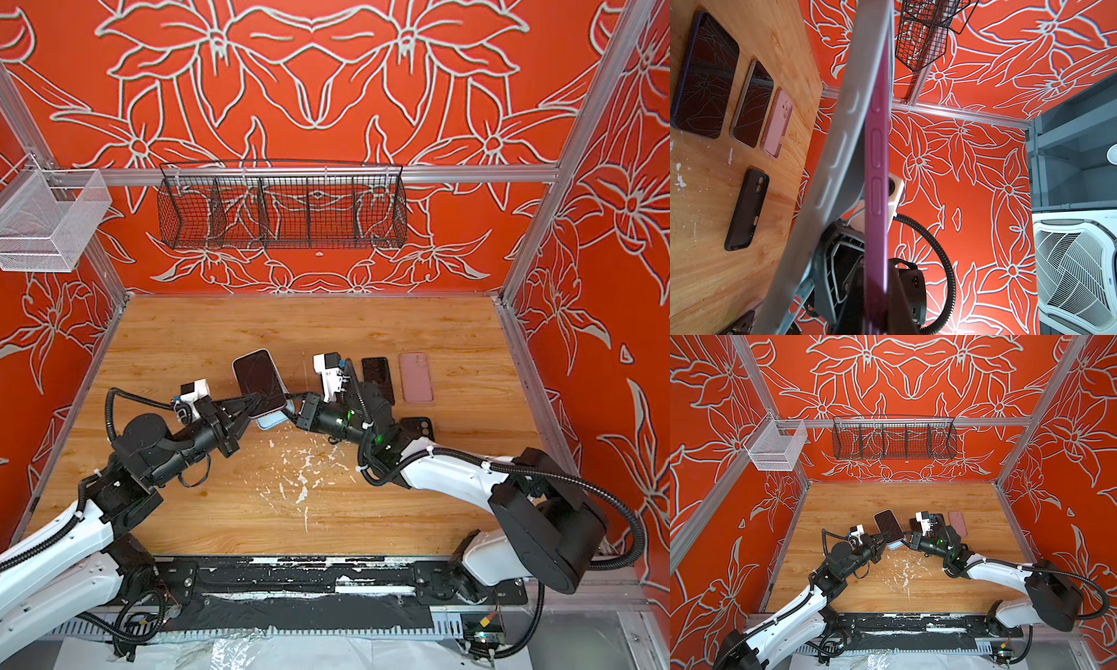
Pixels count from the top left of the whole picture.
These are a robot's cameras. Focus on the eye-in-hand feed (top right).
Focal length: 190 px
Input: Would the dark case seen at column 705, row 75 make it through a 6.7 inches-wide passage?
Output: yes
Input: Before I go further, how long is the dark case seen at column 705, row 75, in inches? Roughly is fine.
Output: 6 inches
Input: From the camera, how far is the dark case seen at column 705, row 75, in inches? Roughly is fine.
Output: 10 inches
